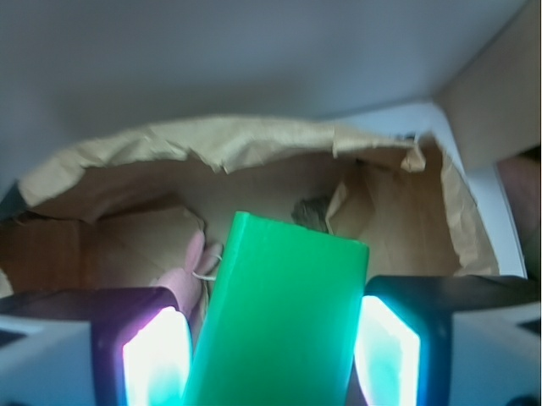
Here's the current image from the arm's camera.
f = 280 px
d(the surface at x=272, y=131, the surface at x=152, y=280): 0.198 meters.
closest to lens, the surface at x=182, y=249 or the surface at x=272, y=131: The surface at x=272, y=131.
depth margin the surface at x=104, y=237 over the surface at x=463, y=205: 0.141 meters.
